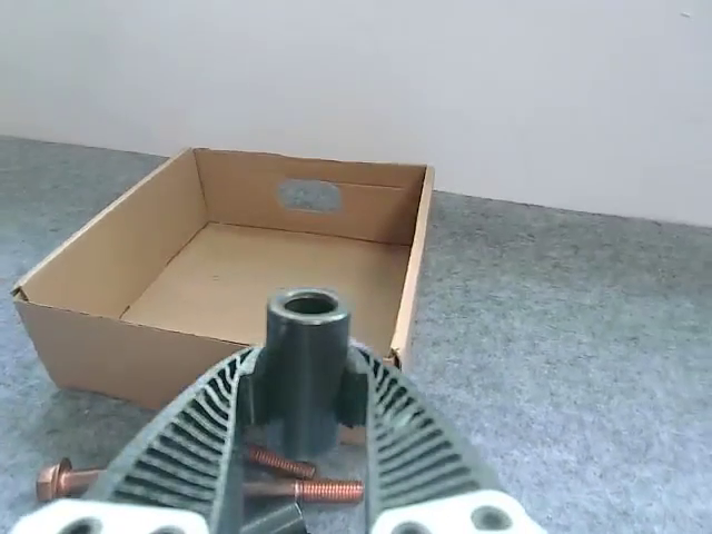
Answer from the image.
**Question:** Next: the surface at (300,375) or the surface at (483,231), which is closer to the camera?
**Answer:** the surface at (300,375)

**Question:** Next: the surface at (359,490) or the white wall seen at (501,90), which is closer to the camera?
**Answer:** the surface at (359,490)

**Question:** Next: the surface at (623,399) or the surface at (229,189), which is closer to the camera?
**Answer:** the surface at (623,399)

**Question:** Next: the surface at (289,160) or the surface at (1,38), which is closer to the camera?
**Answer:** the surface at (289,160)

